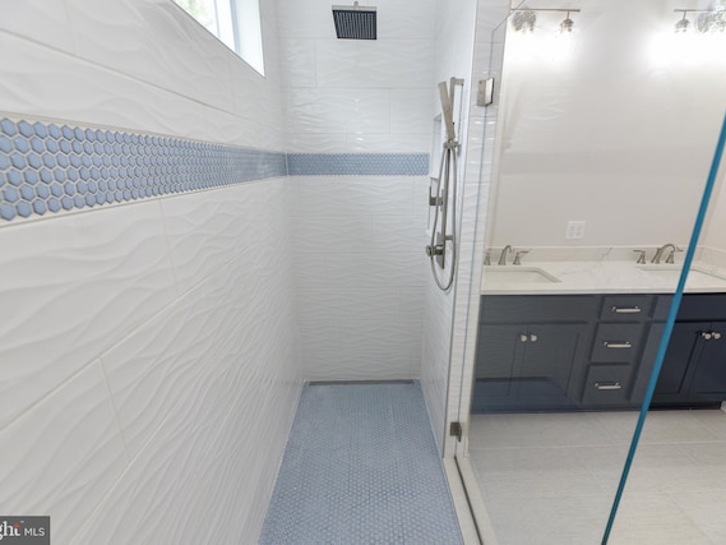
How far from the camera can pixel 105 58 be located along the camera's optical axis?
0.61 meters

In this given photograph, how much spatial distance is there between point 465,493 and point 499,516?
0.61 feet

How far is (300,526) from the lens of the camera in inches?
60.0

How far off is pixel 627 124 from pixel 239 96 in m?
1.79

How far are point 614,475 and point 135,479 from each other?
135 centimetres

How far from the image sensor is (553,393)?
6.35ft

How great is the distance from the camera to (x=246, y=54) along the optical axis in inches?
65.4

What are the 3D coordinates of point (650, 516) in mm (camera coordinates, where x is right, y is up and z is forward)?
(1345, -1141, 1541)

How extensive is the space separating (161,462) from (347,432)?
4.82 ft

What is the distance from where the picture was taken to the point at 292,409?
2.18m

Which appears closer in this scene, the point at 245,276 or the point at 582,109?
the point at 245,276

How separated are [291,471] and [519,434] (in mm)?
1288

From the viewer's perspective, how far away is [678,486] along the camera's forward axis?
1.68 metres

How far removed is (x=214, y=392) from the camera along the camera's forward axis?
104cm

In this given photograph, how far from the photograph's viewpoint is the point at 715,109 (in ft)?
2.39

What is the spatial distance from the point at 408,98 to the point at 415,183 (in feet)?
1.64

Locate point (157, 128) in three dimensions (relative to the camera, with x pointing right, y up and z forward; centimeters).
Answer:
(-46, 33, 77)

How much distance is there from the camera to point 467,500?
163 cm

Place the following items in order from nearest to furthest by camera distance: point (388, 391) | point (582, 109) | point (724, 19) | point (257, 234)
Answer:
point (724, 19)
point (257, 234)
point (582, 109)
point (388, 391)

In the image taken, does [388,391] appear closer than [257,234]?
No

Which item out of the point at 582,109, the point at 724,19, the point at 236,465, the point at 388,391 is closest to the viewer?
the point at 724,19

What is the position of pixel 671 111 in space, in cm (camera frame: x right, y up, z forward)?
(121, 63, 129)

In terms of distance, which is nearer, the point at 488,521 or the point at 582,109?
the point at 488,521
